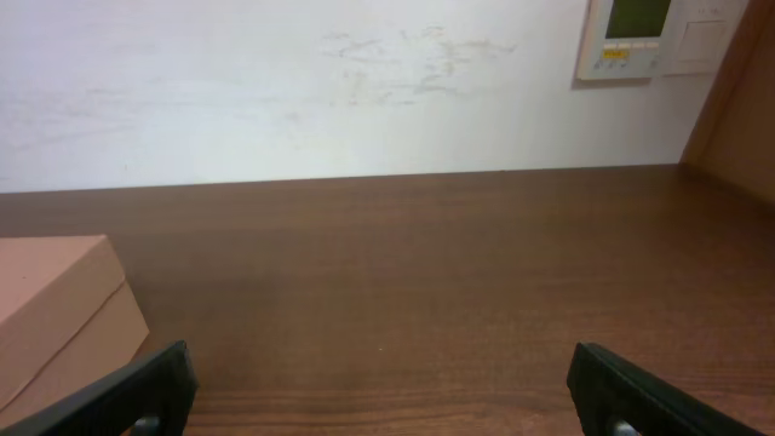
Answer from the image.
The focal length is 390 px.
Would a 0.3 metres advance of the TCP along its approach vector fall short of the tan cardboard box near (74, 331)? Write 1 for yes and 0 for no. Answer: 0
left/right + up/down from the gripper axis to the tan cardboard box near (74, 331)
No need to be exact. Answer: 0.20 metres left, then 0.10 metres down.
